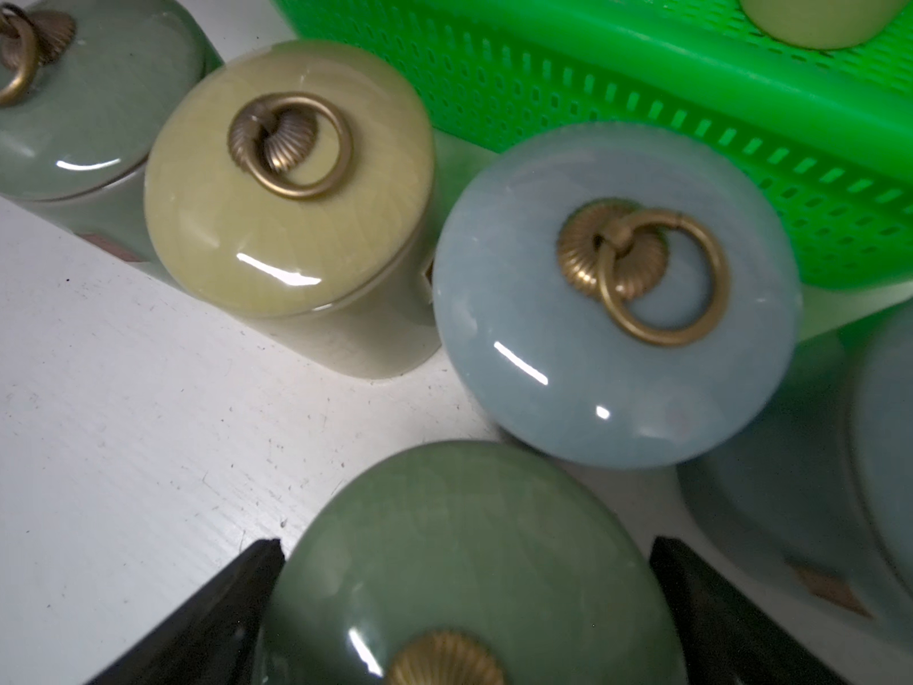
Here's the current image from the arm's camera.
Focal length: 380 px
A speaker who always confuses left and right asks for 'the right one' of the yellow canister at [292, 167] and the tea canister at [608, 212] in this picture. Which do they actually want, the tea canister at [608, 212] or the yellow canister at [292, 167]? the yellow canister
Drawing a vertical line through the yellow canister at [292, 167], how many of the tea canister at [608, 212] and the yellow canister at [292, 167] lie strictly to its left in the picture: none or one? none
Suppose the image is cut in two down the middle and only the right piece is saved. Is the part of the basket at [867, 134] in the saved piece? yes
